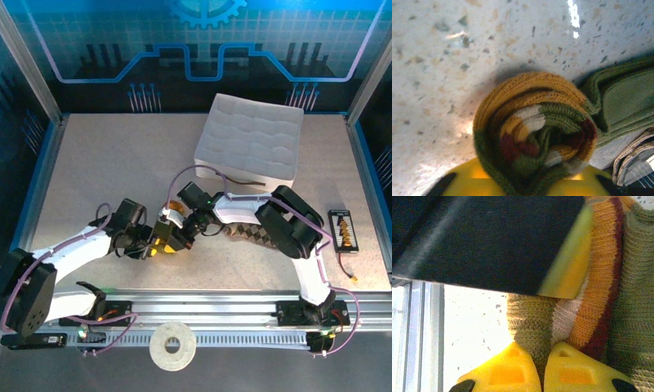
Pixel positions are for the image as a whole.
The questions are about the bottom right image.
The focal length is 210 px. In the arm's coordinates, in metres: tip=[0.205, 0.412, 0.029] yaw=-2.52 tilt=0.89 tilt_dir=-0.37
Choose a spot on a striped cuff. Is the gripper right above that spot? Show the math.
Striped cuff: pixel (599, 281)
Spot straight below the gripper: (562, 353)
Offset right in the image ≈ 0.026 m
Offset up in the image ≈ 0.032 m
Image right, in the arm's axes = (cos(yaw), sin(yaw)) = (cos(-2.52), sin(-2.52)) = (-0.813, -0.582)
Image up, in the arm's axes = (-sin(yaw), cos(yaw)) = (0.582, -0.813)
Move = offset right · image right + offset up · image up = 0.026 · (-0.813, -0.582) + 0.032 · (0.582, -0.813) = (-0.003, -0.041) m
Target = tip + move = (0.205, 0.412) + (-0.003, -0.041) = (0.202, 0.371) m
Distance to move = √((-0.003)² + (-0.041)²) = 0.041 m
Lined up (within 0.02 m)? 0.041 ≥ 0.02, so no
